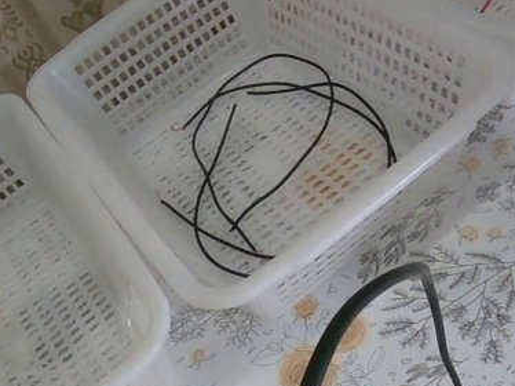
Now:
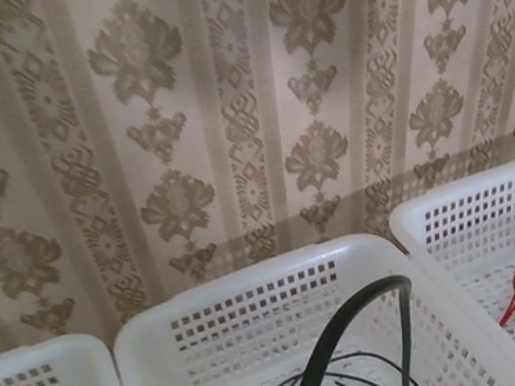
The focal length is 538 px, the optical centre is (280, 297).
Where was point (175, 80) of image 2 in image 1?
out of view
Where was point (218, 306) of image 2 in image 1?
[115, 43]
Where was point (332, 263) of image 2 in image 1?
out of view
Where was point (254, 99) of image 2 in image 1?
out of view
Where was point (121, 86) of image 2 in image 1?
out of view
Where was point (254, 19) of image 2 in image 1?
out of view
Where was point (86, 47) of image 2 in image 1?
out of view
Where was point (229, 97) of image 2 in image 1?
out of view
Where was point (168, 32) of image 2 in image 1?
out of view
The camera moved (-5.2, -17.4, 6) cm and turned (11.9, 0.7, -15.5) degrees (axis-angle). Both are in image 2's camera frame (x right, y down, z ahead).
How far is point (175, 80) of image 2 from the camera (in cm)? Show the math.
In image 1: out of view, so can't triangulate
Depth ≈ 41.0 cm
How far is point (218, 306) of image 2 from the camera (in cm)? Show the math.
In image 1: (115, 43)
Lens distortion: small
With the camera's turn undone = (115, 43) rotated by (-11.9, -0.7, 15.5) degrees = (175, 135)
Shift in y = 135 − 306 = -171 px
Pixels from centre = 135 − 297 = -162 px
Depth = (focal length × move down − pixels from centre × move ahead) / shift = (538 × (-17.4) − (-162) × 6) / (-171) = (-9361.2 − (-972)) / (-171) = -8389.2 / (-171) = 49.1 cm
